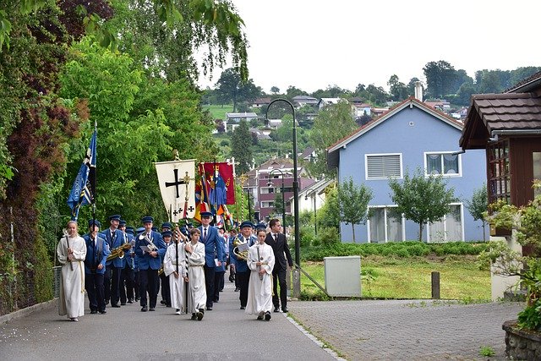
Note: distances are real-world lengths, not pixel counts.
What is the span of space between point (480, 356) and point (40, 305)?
1380 centimetres

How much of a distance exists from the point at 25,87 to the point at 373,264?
33940 millimetres

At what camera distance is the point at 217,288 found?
28.0 metres

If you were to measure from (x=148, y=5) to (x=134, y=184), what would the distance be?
284 inches

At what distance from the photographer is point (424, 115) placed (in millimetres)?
61312

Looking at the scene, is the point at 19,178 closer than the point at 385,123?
Yes

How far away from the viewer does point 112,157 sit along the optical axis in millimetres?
35156

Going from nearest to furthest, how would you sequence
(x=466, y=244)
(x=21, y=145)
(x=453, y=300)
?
(x=21, y=145)
(x=453, y=300)
(x=466, y=244)

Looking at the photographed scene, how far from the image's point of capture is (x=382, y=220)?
62.7 meters

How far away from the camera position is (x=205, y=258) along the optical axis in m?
24.2

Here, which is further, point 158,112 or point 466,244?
point 466,244

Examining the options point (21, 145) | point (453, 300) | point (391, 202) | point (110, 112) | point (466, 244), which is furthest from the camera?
point (391, 202)

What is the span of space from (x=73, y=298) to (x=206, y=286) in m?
4.47

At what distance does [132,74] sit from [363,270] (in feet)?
40.3

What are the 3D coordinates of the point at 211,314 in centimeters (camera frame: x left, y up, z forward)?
(122, -276, 2252)

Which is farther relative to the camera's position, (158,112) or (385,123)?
(385,123)

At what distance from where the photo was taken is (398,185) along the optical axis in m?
57.5

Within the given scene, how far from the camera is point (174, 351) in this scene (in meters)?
14.2

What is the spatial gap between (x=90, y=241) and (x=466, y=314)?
830 cm

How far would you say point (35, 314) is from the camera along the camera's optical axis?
22688mm

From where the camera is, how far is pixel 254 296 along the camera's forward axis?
20641mm

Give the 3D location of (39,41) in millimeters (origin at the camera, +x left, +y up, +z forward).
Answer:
(3742, 2244, 17609)

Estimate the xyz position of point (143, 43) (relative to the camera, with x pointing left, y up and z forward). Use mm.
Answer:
(4633, 4987, 39625)
